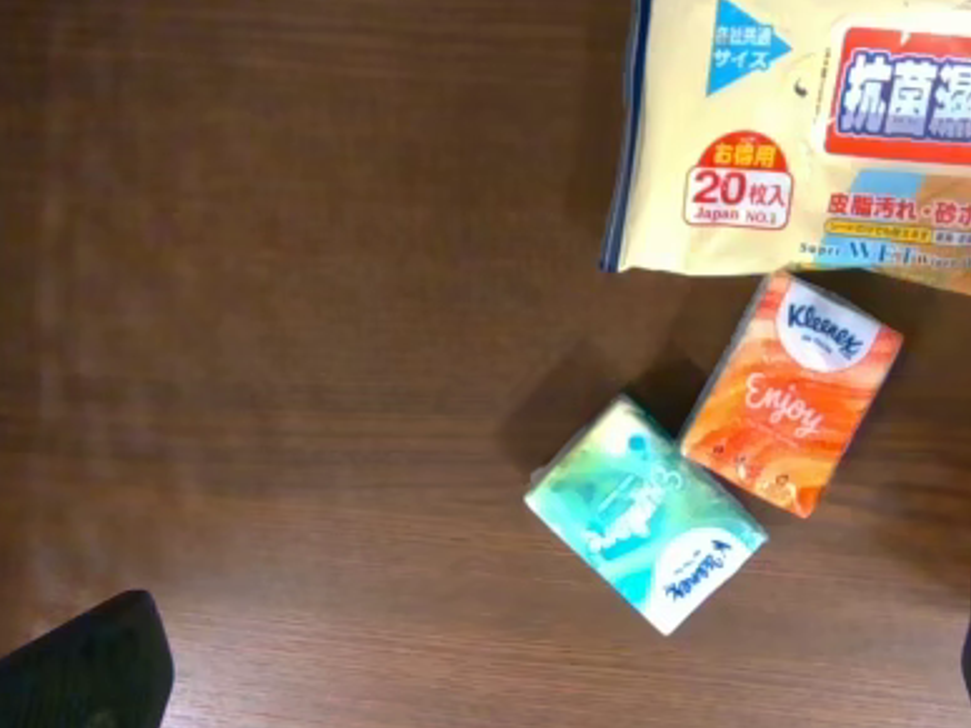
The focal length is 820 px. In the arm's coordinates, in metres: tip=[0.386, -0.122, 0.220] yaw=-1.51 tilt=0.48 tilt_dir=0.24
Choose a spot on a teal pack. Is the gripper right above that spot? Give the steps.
Teal pack: pixel (634, 506)
Going straight down, the gripper lands at: (620, 445)
Offset right in the picture ≈ 0.006 m
Offset up in the picture ≈ -0.022 m
Picture right, in the arm's axes = (cos(yaw), sin(yaw)) = (cos(-1.51), sin(-1.51)) = (0.061, -0.998)
Picture up, in the arm's axes = (-sin(yaw), cos(yaw)) = (0.998, 0.061)
Move = offset right × picture right + offset up × picture up = 0.006 × (0.061, -0.998) + (-0.022) × (0.998, 0.061) = (-0.022, -0.007) m
Goal = tip + move = (0.386, -0.122) + (-0.022, -0.007) = (0.364, -0.129) m
Length of the move = √((-0.022)² + (-0.007)²) = 0.023 m
Lined up (within 0.02 m)? 0.023 ≥ 0.02, so no
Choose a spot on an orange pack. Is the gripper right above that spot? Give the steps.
Orange pack: pixel (802, 371)
Going straight down, the gripper lands at: (620, 445)
Offset right in the picture ≈ 0.065 m
Offset up in the picture ≈ 0.027 m
Picture right, in the arm's axes = (cos(yaw), sin(yaw)) = (cos(-1.51), sin(-1.51)) = (0.061, -0.998)
Picture up, in the arm's axes = (-sin(yaw), cos(yaw)) = (0.998, 0.061)
Move = offset right × picture right + offset up × picture up = 0.065 × (0.061, -0.998) + 0.027 × (0.998, 0.061) = (0.031, -0.063) m
Goal = tip + move = (0.386, -0.122) + (0.031, -0.063) = (0.417, -0.185) m
Length of the move = √(0.031² + (-0.063)²) = 0.070 m
Lined up (within 0.02 m)? 0.070 ≥ 0.02, so no
